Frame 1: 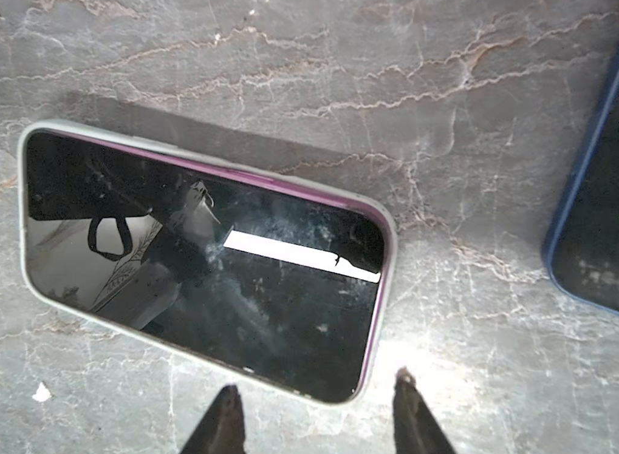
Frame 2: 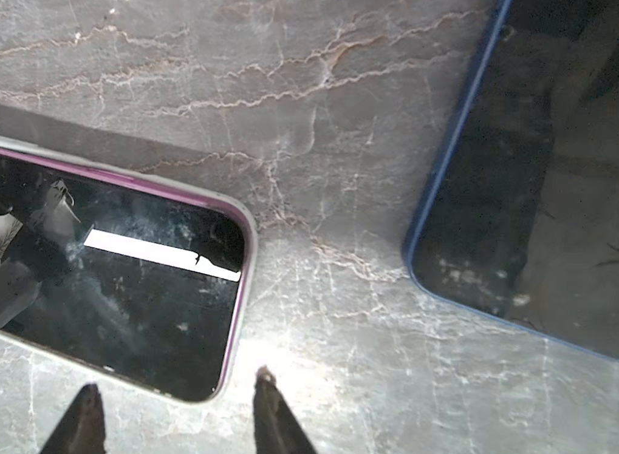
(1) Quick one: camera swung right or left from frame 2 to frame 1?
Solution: left
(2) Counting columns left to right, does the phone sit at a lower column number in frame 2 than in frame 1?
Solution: yes
